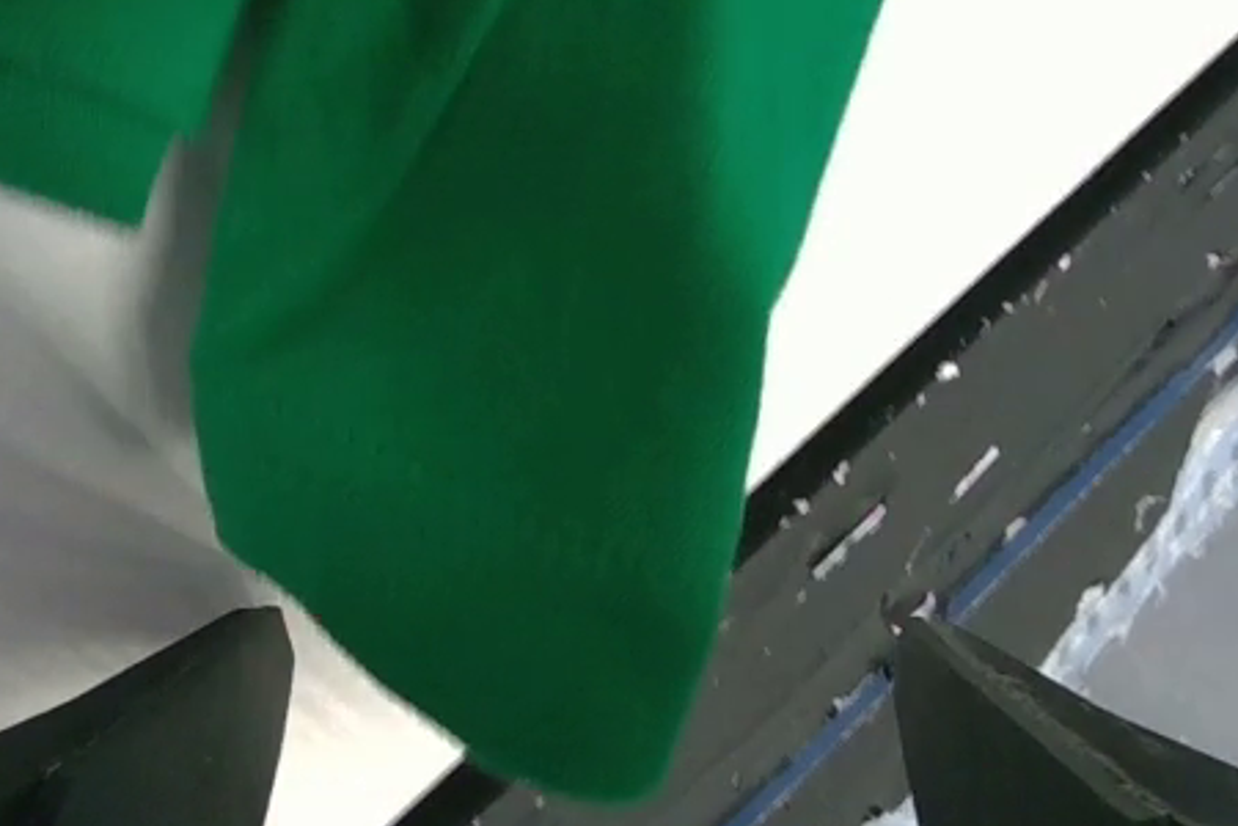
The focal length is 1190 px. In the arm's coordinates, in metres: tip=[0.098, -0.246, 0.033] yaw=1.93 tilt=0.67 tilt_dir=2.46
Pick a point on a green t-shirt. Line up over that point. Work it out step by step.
Green t-shirt: pixel (562, 39)
Spot straight below the gripper: (486, 540)
Error right in the image ≈ -0.003 m
Error up in the image ≈ 0.072 m
Image right, in the arm's axes = (cos(yaw), sin(yaw)) = (cos(1.93), sin(1.93)) = (-0.352, 0.936)
Image up, in the arm's axes = (-sin(yaw), cos(yaw)) = (-0.936, -0.352)
Move = error right × image right + error up × image up = -0.003 × (-0.352, 0.936) + 0.072 × (-0.936, -0.352) = (-0.066, -0.028) m
New position = tip + move = (0.098, -0.246) + (-0.066, -0.028) = (0.032, -0.274) m
Length of the move = √((-0.066)² + (-0.028)²) = 0.072 m
Lined up before the move (within 0.02 m)? 0.072 ≥ 0.02, so no
